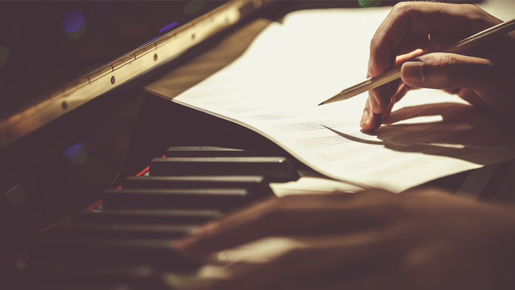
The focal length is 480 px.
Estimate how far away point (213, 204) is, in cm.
28.7
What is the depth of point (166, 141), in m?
0.379
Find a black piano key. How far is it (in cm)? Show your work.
Location: (111, 252)
Opposite edges: (30, 249), (197, 263)
Apparent size = sqrt((197 - 30)**2 + (263 - 249)**2) = 168 px
Real size ~ 9.0 cm
Depth = focal length * real size / apparent size = 480 * 9.0 / 168 = 25.7 cm
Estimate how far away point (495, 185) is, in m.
0.313
